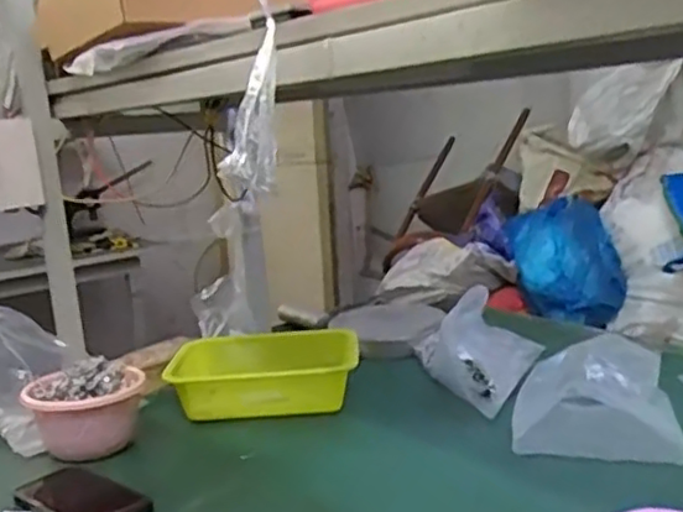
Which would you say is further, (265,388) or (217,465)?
(265,388)

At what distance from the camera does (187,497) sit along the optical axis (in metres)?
0.83

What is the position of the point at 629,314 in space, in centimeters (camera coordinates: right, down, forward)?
(72.1, 14.7, 189.5)

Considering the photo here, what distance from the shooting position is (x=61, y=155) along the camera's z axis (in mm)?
1109

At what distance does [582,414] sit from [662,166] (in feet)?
4.40

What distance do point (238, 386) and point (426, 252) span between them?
1.17 metres

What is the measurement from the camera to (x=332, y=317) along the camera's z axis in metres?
1.35

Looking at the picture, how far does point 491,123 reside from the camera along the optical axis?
8.433ft

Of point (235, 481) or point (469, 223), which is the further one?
point (469, 223)

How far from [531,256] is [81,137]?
3.952 ft

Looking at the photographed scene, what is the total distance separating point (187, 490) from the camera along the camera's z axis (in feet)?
2.77

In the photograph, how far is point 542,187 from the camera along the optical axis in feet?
7.25

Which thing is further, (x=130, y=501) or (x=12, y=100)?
(x=12, y=100)

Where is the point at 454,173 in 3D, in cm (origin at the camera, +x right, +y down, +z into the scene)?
(40.1, -29.2, 267.9)

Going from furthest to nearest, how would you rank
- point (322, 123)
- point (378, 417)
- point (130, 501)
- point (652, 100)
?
point (322, 123), point (652, 100), point (378, 417), point (130, 501)

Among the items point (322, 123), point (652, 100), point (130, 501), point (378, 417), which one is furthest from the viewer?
point (322, 123)

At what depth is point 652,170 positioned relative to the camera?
205.2cm

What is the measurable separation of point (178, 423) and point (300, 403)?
0.17 m

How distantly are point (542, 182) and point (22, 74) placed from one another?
5.039ft

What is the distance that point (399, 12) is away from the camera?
0.53 metres

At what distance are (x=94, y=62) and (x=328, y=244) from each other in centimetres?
217.0

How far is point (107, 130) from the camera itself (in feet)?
3.46

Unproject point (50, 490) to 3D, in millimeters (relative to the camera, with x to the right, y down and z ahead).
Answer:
(-335, 270, 870)
